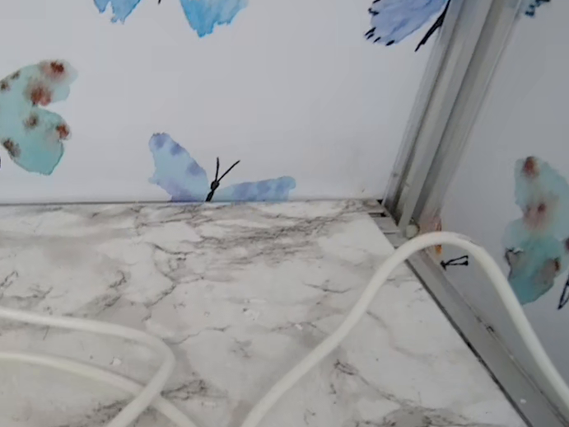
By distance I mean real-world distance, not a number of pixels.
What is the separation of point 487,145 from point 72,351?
1.133 ft

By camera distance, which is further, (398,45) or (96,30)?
(398,45)

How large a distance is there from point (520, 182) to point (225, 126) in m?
0.211

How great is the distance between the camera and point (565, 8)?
1.443 feet

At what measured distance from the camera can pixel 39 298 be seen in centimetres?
33.6

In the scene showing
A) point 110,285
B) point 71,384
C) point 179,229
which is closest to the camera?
point 71,384

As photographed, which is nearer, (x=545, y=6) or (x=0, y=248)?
(x=0, y=248)

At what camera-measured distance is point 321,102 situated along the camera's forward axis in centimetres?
49.0

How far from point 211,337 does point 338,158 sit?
22.6 centimetres

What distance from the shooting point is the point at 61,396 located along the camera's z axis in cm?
27.8

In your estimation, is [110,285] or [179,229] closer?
[110,285]

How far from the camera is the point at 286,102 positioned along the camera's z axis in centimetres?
48.1

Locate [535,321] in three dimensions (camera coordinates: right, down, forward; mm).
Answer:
(159, 71, 444)

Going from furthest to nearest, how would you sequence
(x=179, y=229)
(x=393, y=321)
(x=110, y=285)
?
1. (x=179, y=229)
2. (x=393, y=321)
3. (x=110, y=285)

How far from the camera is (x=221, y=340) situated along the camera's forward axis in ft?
1.133

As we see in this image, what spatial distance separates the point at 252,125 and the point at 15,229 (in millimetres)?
210

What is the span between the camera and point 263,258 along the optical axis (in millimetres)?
425

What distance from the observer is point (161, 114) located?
45.1cm

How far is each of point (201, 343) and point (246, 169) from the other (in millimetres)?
195

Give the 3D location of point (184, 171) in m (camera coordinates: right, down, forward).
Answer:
(-0.086, -0.033, 0.481)

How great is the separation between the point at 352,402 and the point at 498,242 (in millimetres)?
202

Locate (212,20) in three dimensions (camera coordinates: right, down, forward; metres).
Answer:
(-0.057, -0.133, 0.429)

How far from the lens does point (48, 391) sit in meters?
0.277
